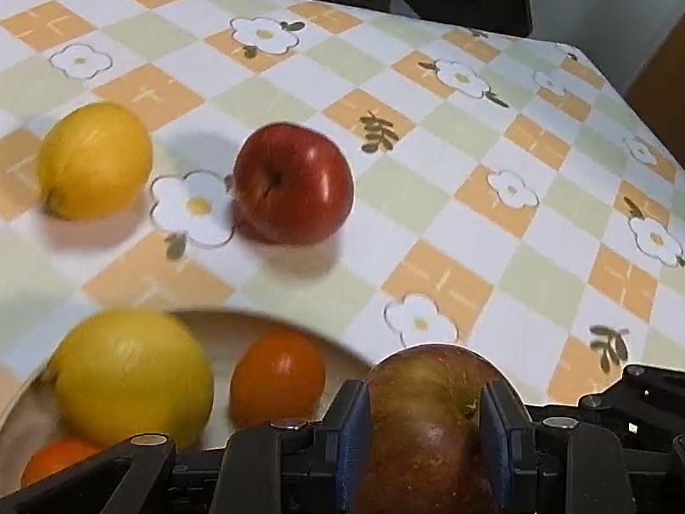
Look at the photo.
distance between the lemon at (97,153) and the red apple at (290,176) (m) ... 0.096
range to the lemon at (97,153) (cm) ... 26.5
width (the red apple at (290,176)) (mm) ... 63
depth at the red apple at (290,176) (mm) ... 309
